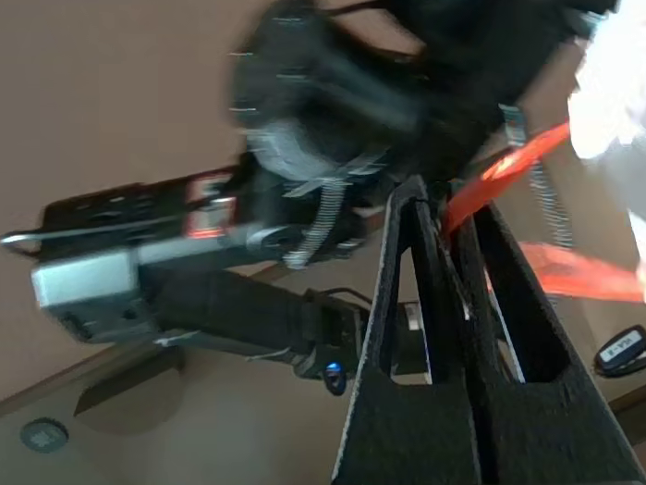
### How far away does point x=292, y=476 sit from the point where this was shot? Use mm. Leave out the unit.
1055

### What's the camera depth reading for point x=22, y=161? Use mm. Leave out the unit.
756

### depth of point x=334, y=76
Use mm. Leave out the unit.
238

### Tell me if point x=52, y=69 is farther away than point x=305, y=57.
yes

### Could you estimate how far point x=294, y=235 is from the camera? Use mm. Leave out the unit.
315

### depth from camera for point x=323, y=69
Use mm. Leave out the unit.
235

